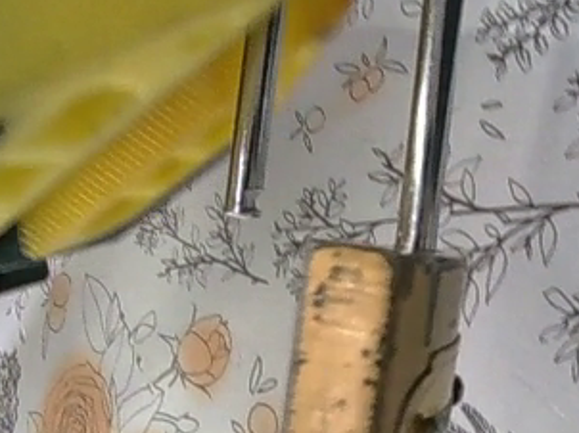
Operator: what is distance of the surface at [186, 330] to the camera
Tell me briefly.
Robot: About 0.176 metres.
Operator: Is the camera closer to the padlock at [344, 418] than to the surface at [547, 169]?
Robot: yes
Operator: Depth-wise, how much farther is the surface at [20, 324] than the surface at [438, 8]? Tell me briefly.
Robot: My estimate is 0.165 metres.
Operator: What's farther from the viewpoint: the surface at [255, 121] or the surface at [92, 376]? Tell me briefly.
Robot: The surface at [92, 376] sits farther back.
